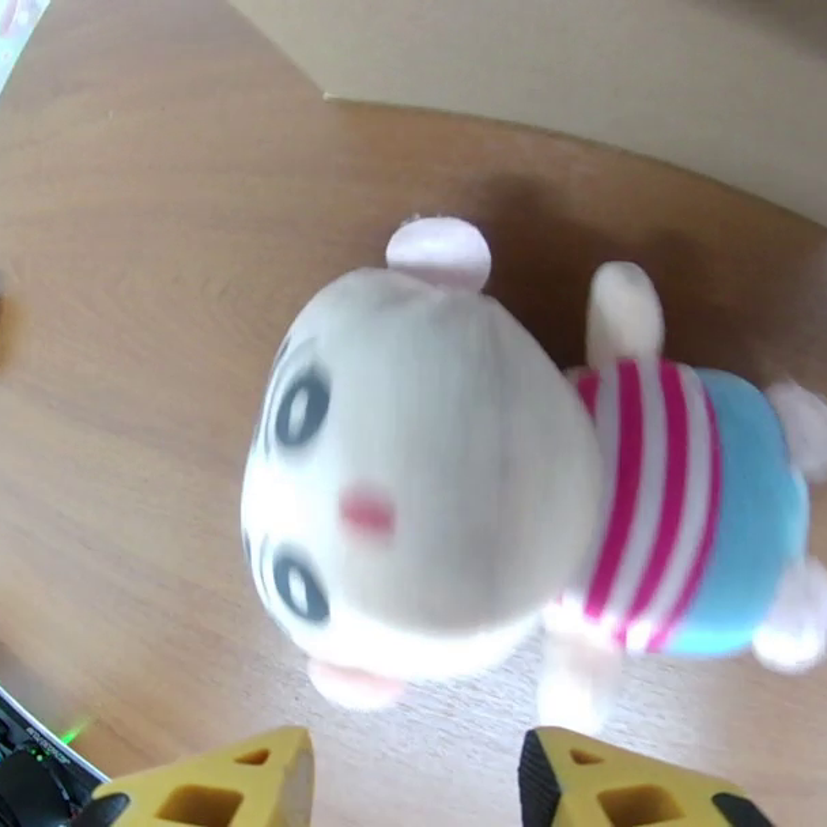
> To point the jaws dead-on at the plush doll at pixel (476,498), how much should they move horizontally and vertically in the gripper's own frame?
Go 0.7 cm right and 2.8 cm up.
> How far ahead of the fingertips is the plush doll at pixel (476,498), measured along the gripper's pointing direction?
3.6 cm or so.
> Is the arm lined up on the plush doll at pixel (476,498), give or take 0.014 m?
no
